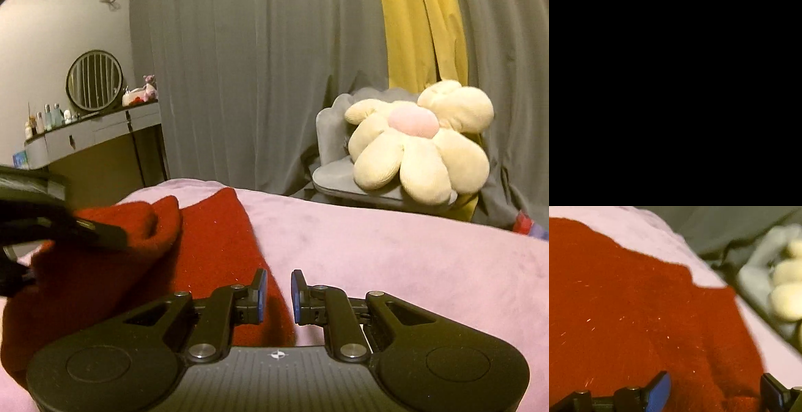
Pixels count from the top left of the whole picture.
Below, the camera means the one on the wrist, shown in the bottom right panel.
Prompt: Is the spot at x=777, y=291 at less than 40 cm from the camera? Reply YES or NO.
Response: NO

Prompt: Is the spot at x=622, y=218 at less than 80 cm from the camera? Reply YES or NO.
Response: YES

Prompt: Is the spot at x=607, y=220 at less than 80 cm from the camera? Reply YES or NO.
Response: YES

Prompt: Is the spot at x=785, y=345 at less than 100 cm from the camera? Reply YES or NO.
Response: YES

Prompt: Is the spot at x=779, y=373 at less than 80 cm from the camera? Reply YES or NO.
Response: YES

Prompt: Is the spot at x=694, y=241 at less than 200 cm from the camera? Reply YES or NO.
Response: YES

